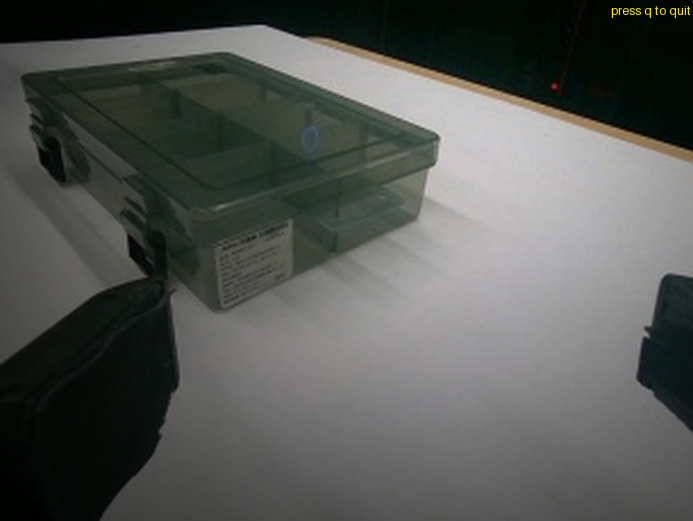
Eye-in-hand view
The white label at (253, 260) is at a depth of 193mm.
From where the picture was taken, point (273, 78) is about 321mm away.
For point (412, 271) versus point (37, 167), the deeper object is point (37, 167).
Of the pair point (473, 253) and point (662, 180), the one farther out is point (662, 180).
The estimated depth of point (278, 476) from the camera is 139mm.
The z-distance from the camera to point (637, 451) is 150mm.
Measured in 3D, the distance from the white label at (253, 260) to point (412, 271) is 75mm.
